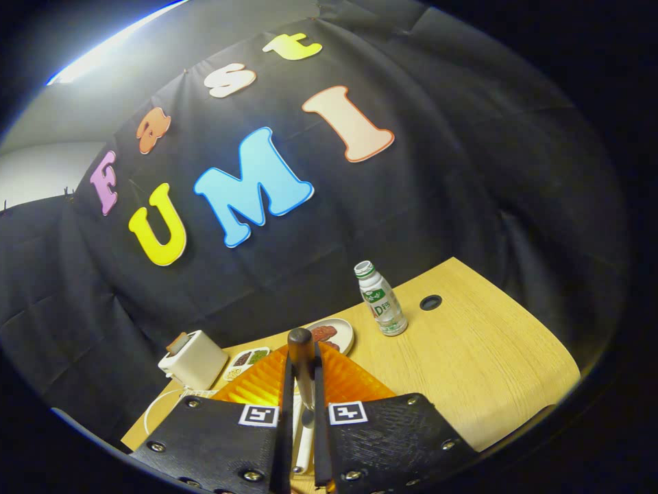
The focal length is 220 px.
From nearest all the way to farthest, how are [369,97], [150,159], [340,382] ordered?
[340,382], [369,97], [150,159]

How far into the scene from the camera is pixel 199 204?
0.675m

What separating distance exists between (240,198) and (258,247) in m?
0.190

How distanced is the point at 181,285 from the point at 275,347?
469 mm

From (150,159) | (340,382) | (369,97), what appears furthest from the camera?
(150,159)

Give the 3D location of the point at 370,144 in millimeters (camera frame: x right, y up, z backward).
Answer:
(128, 342, -588)

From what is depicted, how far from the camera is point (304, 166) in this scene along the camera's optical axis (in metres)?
0.628

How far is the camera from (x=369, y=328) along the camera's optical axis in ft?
1.701

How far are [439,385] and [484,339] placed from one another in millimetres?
121

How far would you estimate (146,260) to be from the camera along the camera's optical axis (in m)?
0.723

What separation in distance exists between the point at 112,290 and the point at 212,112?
1138 mm

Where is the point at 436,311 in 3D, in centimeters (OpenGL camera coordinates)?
(24.5, -16.2, -44.6)

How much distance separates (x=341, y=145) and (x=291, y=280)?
1.656 ft

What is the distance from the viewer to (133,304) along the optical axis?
0.771 m

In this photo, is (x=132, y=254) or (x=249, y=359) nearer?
(x=249, y=359)

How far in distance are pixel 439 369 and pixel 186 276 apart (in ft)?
2.833

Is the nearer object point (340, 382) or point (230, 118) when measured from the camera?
point (340, 382)

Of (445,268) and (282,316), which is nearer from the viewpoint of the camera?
(445,268)

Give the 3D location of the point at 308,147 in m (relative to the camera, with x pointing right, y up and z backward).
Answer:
(-0.055, 0.342, -0.614)

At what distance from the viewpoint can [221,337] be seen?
776 mm

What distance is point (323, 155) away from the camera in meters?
0.614

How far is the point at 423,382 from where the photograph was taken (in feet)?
0.909

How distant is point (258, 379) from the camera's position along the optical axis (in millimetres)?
89
